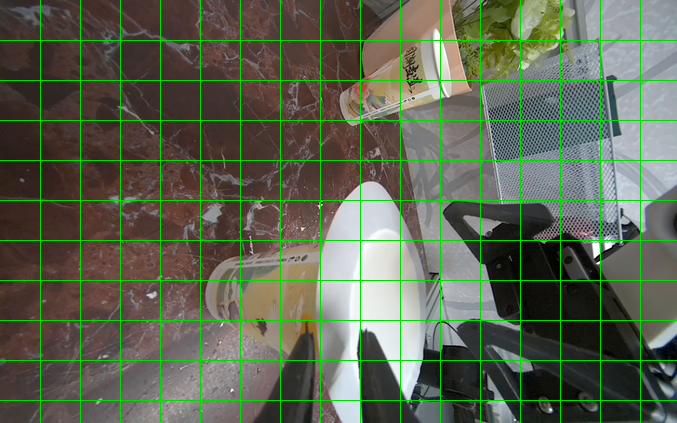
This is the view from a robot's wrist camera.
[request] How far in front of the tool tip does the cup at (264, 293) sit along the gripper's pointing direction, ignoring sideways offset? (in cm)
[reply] Something like 5.1 centimetres.
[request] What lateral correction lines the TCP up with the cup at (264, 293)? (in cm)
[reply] About 4.7 centimetres to the left.
